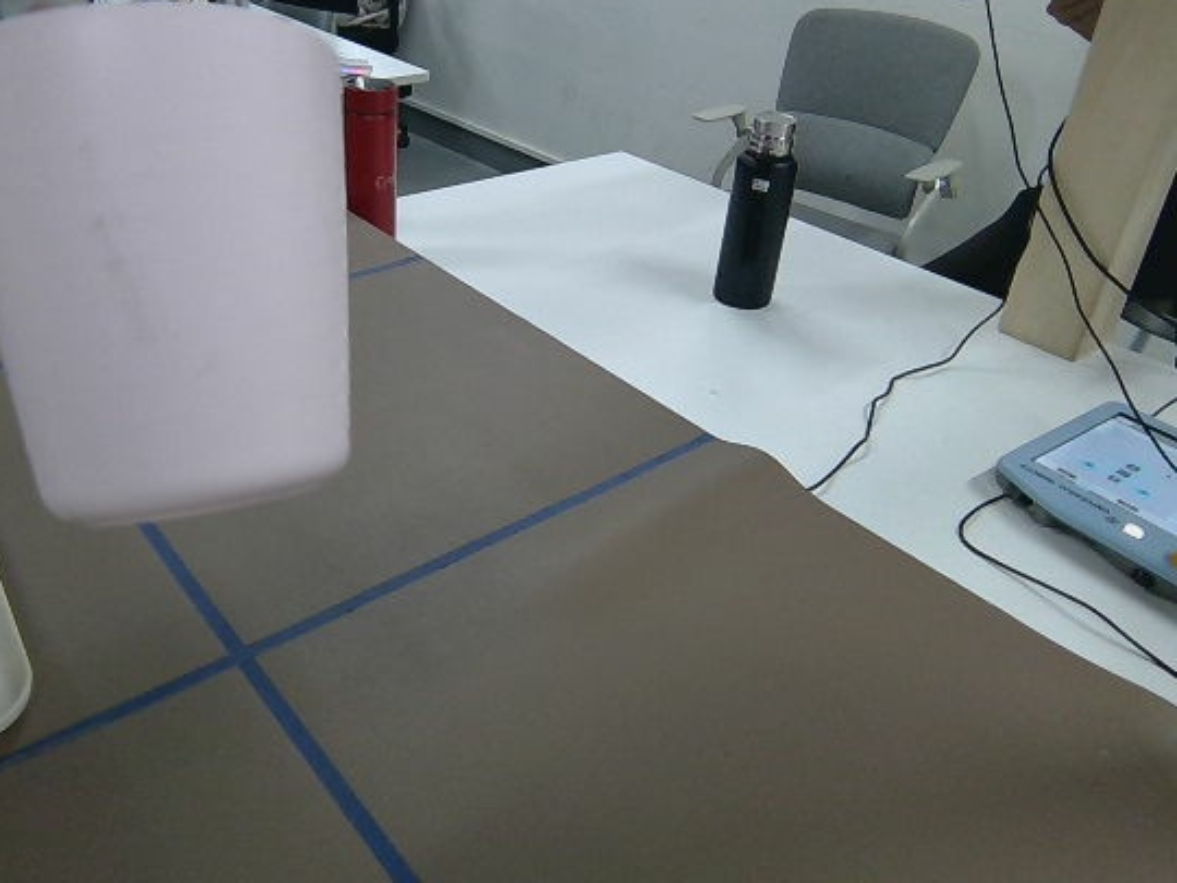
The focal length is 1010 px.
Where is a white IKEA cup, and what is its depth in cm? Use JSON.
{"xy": [147, 151], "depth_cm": 23.0}
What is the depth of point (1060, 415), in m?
1.047
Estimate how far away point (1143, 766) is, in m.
0.529
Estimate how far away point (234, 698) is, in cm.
54.1
